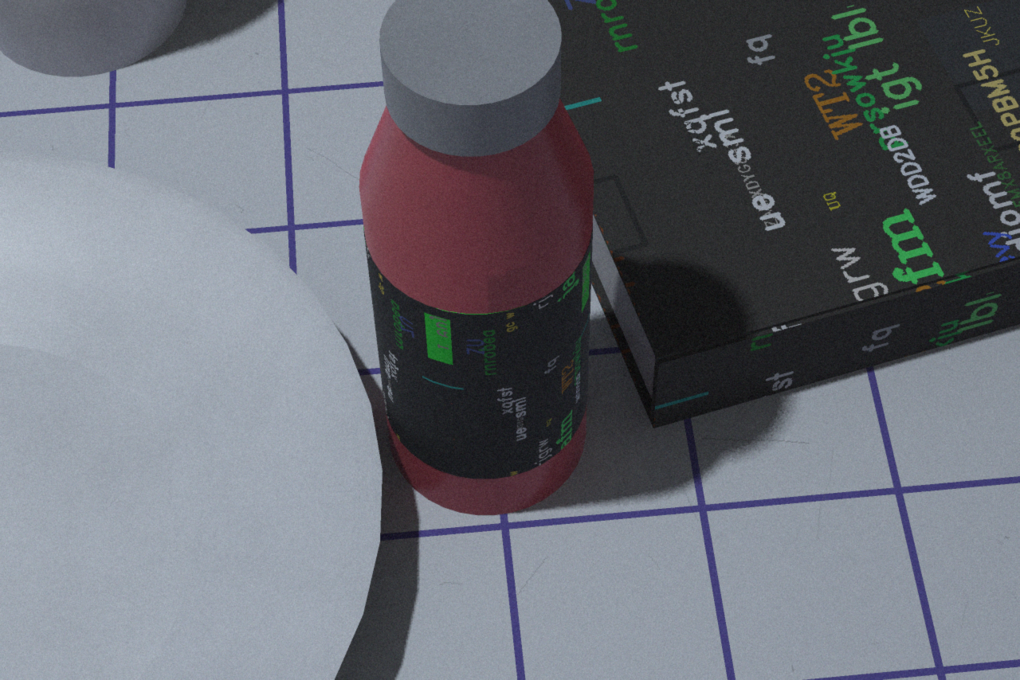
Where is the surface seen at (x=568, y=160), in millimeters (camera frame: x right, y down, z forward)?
(10, -31, 359)

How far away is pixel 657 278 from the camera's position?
0.432m

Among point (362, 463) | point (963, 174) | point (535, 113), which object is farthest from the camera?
point (963, 174)

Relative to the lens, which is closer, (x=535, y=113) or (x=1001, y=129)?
(x=535, y=113)

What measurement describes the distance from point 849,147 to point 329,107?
0.411 ft

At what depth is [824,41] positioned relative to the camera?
469mm

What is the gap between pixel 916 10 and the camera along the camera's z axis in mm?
474

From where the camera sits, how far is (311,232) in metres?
0.473

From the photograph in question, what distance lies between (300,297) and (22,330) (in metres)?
0.064

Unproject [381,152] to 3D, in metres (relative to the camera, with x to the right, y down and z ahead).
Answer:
(-0.022, -0.032, 0.359)

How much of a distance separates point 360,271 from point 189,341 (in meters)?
0.045

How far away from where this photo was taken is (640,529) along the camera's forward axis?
0.428 m

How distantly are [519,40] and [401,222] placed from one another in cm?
4.0

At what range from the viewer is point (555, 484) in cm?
43.1

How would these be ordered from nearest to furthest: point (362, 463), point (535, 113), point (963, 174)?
point (535, 113) → point (362, 463) → point (963, 174)

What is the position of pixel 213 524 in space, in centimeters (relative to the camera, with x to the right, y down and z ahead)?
(-6.1, 3.8, 42.4)

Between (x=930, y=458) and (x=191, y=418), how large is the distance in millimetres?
156

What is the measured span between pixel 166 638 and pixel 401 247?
0.337ft

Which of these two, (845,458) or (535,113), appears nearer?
(535,113)

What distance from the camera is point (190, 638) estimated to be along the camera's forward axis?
1.341 feet

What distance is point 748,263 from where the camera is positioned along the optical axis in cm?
43.4

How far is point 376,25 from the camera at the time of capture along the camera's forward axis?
0.509 meters

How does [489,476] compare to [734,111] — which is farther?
[734,111]
